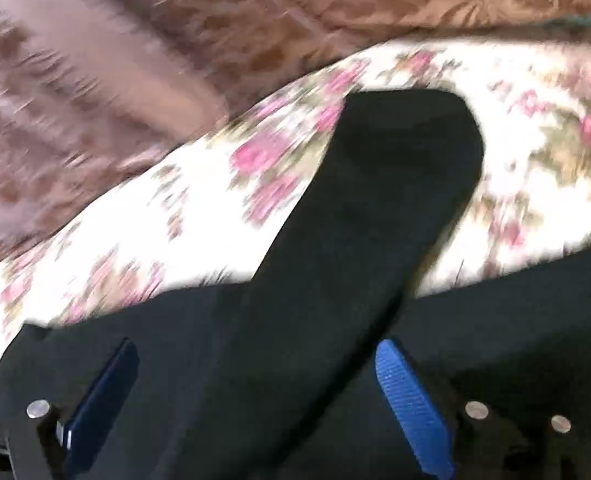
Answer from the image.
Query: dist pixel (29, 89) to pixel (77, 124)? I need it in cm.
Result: 9.5 centimetres.
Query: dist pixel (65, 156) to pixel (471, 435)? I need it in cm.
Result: 59.0 centimetres.
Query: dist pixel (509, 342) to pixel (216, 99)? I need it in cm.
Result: 38.7 centimetres.
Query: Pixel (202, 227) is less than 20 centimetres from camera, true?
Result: No.
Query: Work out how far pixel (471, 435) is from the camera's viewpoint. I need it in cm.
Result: 6.4 centimetres.
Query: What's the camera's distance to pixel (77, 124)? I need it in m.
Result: 0.380 metres.
